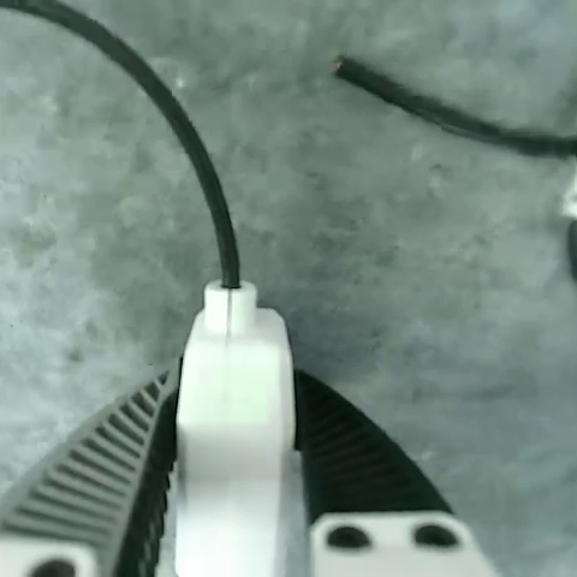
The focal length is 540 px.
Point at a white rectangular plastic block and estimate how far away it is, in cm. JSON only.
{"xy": [237, 385], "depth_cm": 10.9}
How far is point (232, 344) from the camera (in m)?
0.11
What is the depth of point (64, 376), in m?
0.14
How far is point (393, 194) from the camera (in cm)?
13.0
